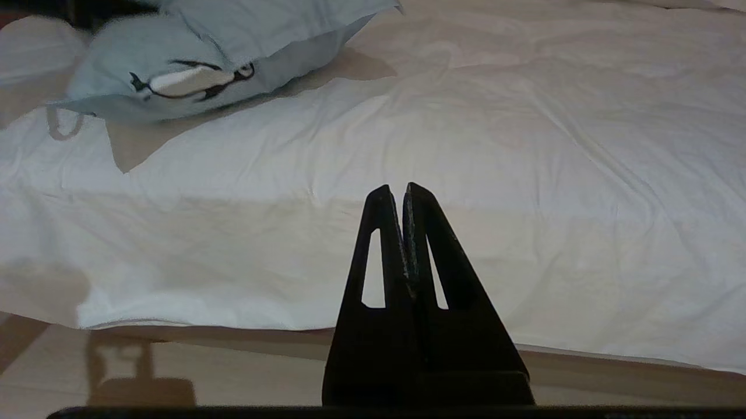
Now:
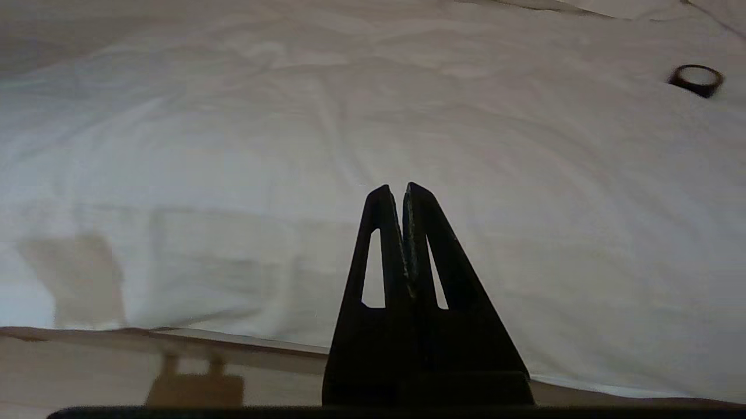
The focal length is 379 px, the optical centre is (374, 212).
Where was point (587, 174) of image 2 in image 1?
out of view
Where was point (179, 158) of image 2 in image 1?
[433, 155]
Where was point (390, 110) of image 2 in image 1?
[611, 109]
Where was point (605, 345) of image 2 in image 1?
out of view
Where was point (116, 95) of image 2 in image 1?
[327, 93]
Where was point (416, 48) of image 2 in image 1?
[584, 48]
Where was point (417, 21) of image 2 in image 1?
[566, 22]
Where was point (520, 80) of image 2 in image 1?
[715, 78]
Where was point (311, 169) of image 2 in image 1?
[569, 166]
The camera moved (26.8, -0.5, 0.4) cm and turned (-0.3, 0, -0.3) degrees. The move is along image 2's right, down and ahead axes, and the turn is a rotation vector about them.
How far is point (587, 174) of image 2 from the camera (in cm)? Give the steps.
Same point in image 1: out of view, so can't triangulate
Estimated depth ≈ 37.3 cm
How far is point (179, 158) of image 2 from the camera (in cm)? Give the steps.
Same point in image 1: (433, 155)
Lens distortion: small
Corrected for the turn = (433, 155) rotated by (0.3, 0, 0.3) degrees = (433, 153)
Disparity in x = 433 − 179 = 254 px
Pixels from centre = 433 − 374 = 59 px
Depth = (focal length × move right − pixels from centre × move ahead) / disparity = (379 × 26.8 − 59 × 0.4) / 254 = (10157.2 − 23.6) / 254 = 10133.6 / 254 = 39.9 cm
